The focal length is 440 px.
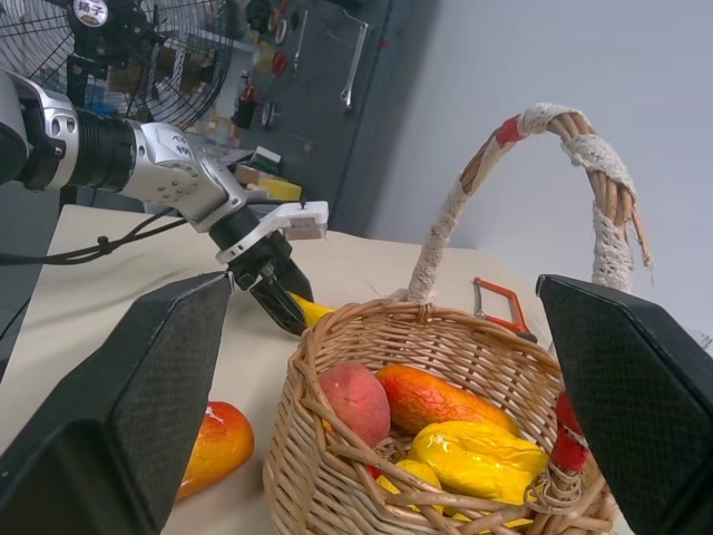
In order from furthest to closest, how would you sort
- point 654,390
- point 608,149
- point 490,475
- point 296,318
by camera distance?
1. point 296,318
2. point 490,475
3. point 608,149
4. point 654,390

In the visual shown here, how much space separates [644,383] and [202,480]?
0.773ft

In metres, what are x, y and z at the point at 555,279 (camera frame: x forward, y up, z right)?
(0.098, -0.003, 0.046)

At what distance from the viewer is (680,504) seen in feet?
0.194

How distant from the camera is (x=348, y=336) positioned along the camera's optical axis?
324mm

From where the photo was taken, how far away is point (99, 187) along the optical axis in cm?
32.1

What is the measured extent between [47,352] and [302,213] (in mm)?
229

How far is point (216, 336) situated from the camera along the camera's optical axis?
3.58 inches

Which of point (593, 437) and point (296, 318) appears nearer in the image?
point (593, 437)

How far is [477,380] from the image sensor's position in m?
0.359

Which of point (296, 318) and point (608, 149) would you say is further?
point (296, 318)

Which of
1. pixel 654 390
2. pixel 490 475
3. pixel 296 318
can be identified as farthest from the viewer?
pixel 296 318

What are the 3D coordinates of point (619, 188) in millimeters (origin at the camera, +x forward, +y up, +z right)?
(181, 32, 111)

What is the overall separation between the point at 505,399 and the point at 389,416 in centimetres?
10.6

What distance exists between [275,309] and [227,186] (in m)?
0.118

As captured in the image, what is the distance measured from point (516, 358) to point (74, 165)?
1.135ft

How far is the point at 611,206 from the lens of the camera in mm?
178

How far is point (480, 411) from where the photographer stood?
0.327 metres

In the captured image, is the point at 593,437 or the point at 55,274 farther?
the point at 55,274

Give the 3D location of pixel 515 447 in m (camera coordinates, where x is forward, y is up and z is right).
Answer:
(0.288, -0.119, 0.108)

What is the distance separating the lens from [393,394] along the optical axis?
0.322 meters

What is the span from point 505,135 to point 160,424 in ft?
0.802

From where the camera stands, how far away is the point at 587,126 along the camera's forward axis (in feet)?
0.669
